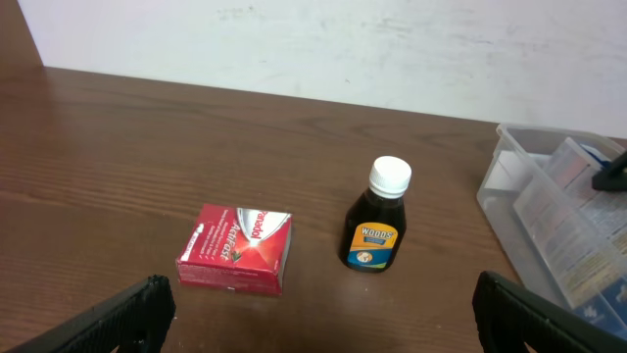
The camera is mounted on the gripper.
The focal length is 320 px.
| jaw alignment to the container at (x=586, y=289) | right by 204 millimeters; down by 108 millimeters |
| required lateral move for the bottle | right |
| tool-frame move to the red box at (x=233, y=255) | left by 67 millimeters; down by 100 millimeters; forward by 135 millimeters |
